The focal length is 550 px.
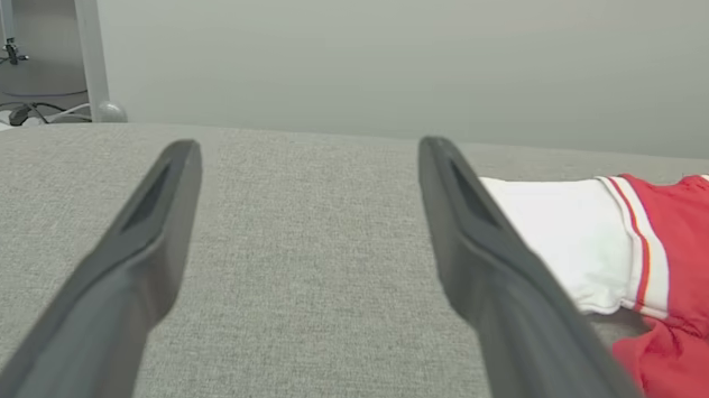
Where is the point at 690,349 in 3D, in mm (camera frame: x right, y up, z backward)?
(153, -68, -278)

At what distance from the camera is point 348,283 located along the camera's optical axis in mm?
296

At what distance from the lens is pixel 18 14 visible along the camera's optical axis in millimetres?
1480

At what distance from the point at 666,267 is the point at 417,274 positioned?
5.19 inches

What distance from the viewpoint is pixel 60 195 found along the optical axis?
13.13 inches

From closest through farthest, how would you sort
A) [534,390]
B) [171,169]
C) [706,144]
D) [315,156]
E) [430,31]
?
[534,390]
[171,169]
[315,156]
[430,31]
[706,144]

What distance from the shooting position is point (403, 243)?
1.068 ft

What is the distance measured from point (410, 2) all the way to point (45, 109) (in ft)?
2.699

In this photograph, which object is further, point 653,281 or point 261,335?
point 653,281

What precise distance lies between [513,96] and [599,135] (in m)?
0.113

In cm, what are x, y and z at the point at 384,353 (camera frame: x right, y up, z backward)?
(1.3, -6.9, -26.4)

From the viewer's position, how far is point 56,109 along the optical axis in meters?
1.020

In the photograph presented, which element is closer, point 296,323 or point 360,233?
point 296,323

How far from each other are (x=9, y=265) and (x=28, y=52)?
4.073 ft

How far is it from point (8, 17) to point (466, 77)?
1.211m

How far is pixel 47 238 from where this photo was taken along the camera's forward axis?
0.301 meters

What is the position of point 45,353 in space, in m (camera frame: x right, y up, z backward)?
(-0.038, -0.019, -0.065)

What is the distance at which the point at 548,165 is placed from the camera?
0.431m

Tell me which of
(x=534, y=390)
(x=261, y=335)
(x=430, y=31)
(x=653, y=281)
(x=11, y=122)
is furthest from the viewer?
(x=11, y=122)

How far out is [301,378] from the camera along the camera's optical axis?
0.814ft

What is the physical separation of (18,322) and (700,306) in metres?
0.327

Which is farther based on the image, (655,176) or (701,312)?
(655,176)

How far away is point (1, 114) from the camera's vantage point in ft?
3.188
